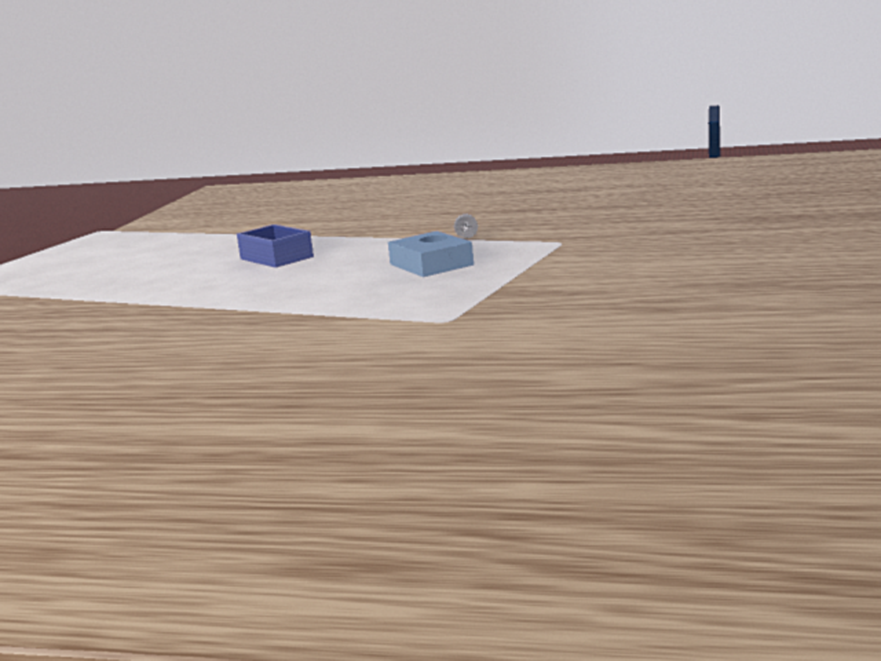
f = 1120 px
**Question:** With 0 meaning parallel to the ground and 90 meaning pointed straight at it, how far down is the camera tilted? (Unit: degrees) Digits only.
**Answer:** 18

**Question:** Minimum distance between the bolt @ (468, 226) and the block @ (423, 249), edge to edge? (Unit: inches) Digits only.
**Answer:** 1.3

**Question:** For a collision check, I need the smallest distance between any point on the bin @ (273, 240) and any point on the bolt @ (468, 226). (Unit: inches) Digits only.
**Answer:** 5.5

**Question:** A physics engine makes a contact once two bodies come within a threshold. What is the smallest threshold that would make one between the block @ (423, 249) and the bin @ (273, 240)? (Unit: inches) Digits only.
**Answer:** 3.8

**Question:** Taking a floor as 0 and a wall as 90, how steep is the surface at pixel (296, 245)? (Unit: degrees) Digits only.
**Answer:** 90

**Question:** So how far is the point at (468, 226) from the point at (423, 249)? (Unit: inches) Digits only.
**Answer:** 4.4

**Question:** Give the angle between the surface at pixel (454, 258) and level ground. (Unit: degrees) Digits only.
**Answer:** 90

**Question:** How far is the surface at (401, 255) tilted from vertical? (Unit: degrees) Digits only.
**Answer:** 1

